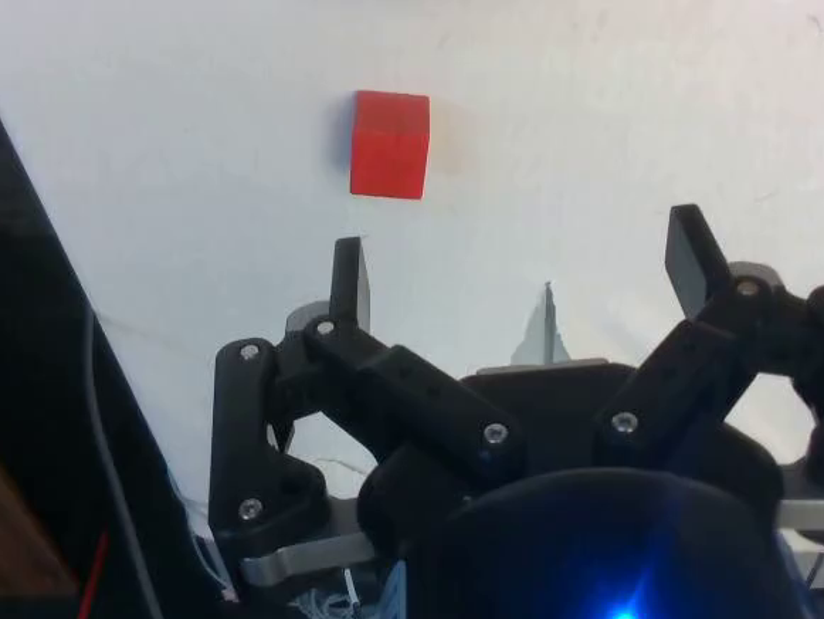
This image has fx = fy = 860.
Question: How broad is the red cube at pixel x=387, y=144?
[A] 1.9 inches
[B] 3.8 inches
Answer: A

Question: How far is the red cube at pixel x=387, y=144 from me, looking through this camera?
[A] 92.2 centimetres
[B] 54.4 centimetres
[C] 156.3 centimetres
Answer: B

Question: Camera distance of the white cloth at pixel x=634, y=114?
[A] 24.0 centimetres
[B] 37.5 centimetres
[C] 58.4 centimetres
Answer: C

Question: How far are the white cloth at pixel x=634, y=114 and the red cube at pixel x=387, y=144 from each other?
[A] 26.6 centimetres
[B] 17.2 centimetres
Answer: B

